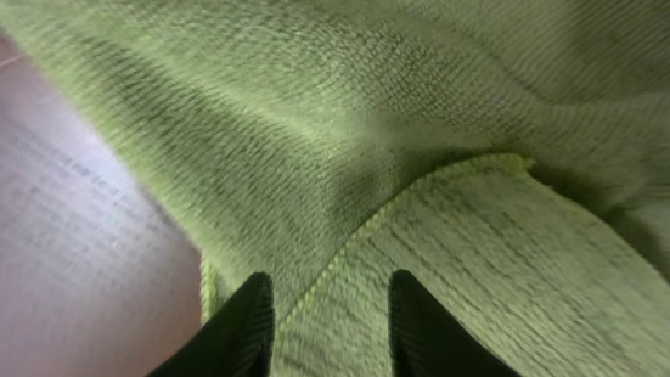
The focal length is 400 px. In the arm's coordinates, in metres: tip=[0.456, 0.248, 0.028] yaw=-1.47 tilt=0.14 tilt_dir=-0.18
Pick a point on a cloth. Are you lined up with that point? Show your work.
Cloth: at (290, 72)
Spot straight below the gripper: (321, 234)
Gap right in the picture ≈ -0.009 m
Gap up in the picture ≈ 0.051 m
Picture right, in the arm's axes = (cos(yaw), sin(yaw)) = (cos(-1.47), sin(-1.47)) = (0.101, -0.995)
Picture up, in the arm's axes = (-sin(yaw), cos(yaw)) = (0.995, 0.101)
Move = gap right * picture right + gap up * picture up = -0.009 * (0.101, -0.995) + 0.051 * (0.995, 0.101) = (0.050, 0.014) m
New position = tip + move = (0.456, 0.248) + (0.050, 0.014) = (0.506, 0.262) m
Distance to move = sqrt(0.050^2 + 0.014^2) = 0.052 m
Lined up (within 0.02 m)? 0.052 >= 0.02, so no
